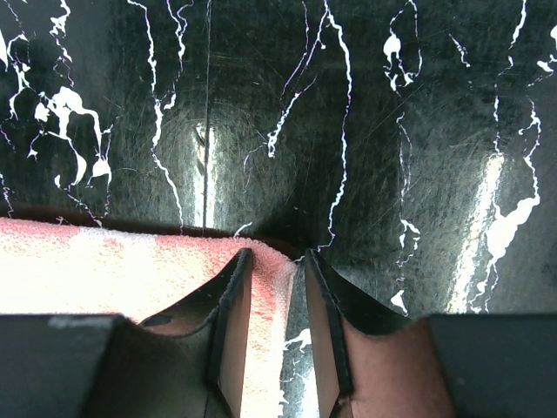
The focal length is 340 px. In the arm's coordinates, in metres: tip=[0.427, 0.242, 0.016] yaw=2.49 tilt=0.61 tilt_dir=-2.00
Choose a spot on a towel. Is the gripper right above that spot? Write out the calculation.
Towel: at (61, 269)
Spot straight below the gripper: (278, 256)
Gap right in the image ≈ -0.100 m
Gap up in the image ≈ -0.007 m
Image right, in the arm's axes = (cos(yaw), sin(yaw)) = (cos(2.49), sin(2.49)) = (-0.795, 0.606)
Image up, in the arm's axes = (-sin(yaw), cos(yaw)) = (-0.606, -0.795)
Move = gap right × image right + gap up × image up = -0.100 × (-0.795, 0.606) + (-0.007) × (-0.606, -0.795) = (0.084, -0.055) m
New position = tip + move = (0.427, 0.242) + (0.084, -0.055) = (0.511, 0.187) m
Length of the move = √(0.084² + (-0.055)²) = 0.100 m
Lined up (within 0.02 m)? 0.100 ≥ 0.02, so no
